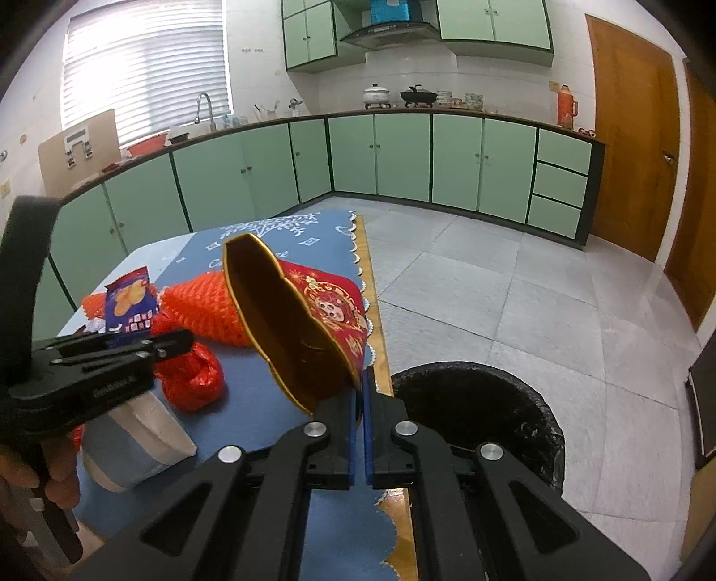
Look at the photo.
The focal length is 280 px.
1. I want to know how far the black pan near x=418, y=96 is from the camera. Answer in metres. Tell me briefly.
Somewhere near 1.64 m.
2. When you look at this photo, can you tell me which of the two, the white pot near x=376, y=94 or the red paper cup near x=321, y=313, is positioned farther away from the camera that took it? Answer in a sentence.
The white pot sits farther back.
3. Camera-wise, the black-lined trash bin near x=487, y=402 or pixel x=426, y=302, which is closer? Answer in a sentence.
The closer one is the black-lined trash bin near x=487, y=402.
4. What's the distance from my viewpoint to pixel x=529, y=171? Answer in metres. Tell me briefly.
Approximately 1.38 m.
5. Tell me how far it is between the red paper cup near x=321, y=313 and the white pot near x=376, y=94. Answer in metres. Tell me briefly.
About 2.46 m.
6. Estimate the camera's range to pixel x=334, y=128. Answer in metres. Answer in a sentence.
I'd say 2.00 m.
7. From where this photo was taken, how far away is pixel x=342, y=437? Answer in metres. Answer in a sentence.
It's 0.08 m away.
